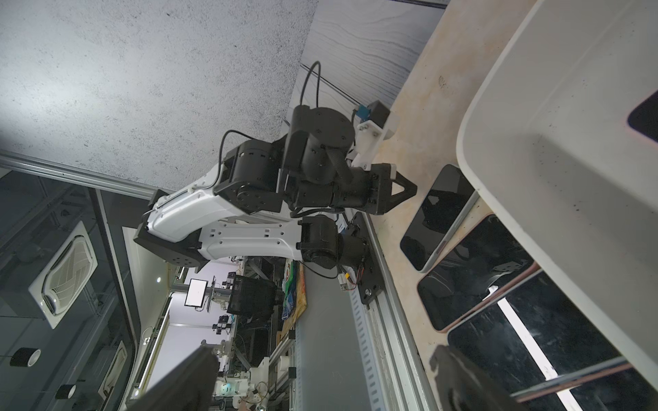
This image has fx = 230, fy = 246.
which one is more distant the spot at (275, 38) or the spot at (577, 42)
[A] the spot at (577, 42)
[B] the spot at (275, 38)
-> [B] the spot at (275, 38)
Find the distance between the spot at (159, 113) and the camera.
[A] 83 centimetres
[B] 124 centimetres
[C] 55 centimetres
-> [C] 55 centimetres
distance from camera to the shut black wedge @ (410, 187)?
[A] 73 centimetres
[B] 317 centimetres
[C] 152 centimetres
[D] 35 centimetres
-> [D] 35 centimetres
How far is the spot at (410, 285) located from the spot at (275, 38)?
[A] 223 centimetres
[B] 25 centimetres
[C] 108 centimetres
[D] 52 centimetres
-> [D] 52 centimetres
